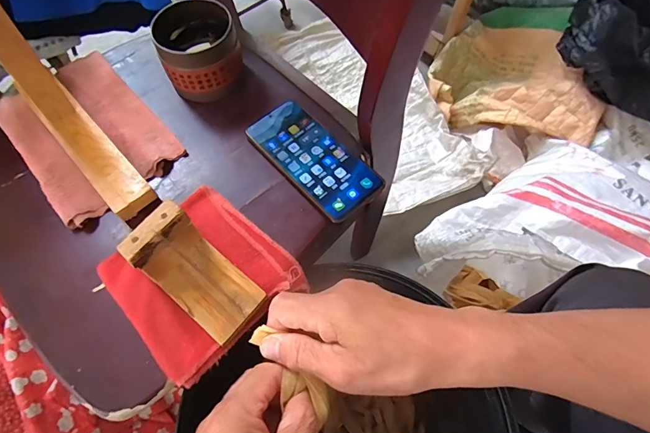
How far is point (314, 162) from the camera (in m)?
0.428
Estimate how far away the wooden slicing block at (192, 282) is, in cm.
33.6
